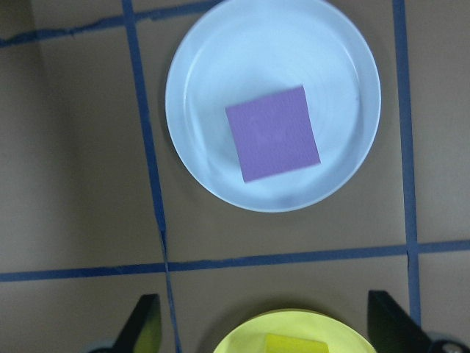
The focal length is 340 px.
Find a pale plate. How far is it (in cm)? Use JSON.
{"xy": [205, 66], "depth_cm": 31.6}
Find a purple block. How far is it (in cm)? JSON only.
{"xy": [274, 133], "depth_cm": 31.4}
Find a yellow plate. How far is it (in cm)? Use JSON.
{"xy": [331, 333], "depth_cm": 34.1}
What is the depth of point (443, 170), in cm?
31.5
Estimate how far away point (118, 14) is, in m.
0.321
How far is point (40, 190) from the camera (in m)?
0.356
